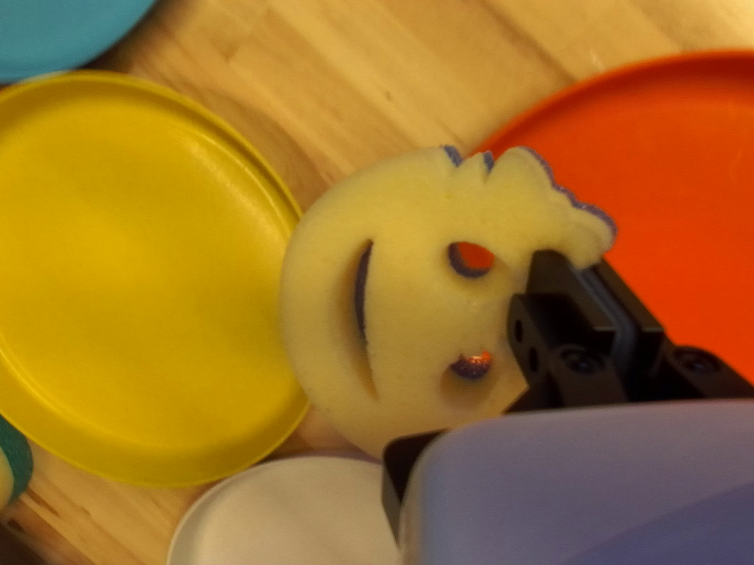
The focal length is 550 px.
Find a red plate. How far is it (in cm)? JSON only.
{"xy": [731, 209], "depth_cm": 24.8}
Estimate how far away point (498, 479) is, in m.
0.069
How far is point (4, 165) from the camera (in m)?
0.322
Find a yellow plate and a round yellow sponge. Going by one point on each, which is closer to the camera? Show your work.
Yellow plate: pixel (118, 283), depth ≈ 33.2 cm
Round yellow sponge: pixel (410, 298), depth ≈ 16.2 cm
Depths: 16.2 < 33.2
Closer to the camera: round yellow sponge
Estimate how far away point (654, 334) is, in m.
0.115
